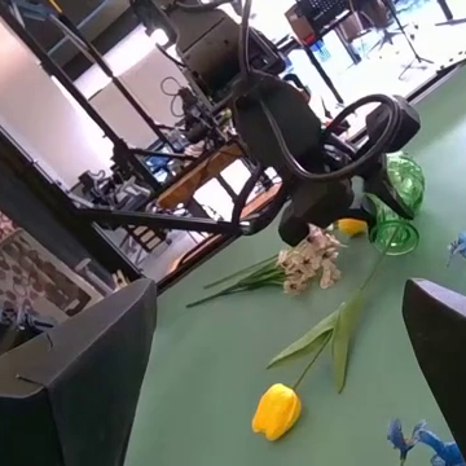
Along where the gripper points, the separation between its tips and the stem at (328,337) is 27 cm.
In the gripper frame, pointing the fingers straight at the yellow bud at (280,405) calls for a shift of 1 cm right and 21 cm down.
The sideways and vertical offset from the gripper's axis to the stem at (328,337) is 7 cm right and 20 cm down.
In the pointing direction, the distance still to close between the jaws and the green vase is 33 cm.
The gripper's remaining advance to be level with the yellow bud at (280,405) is 19 cm.
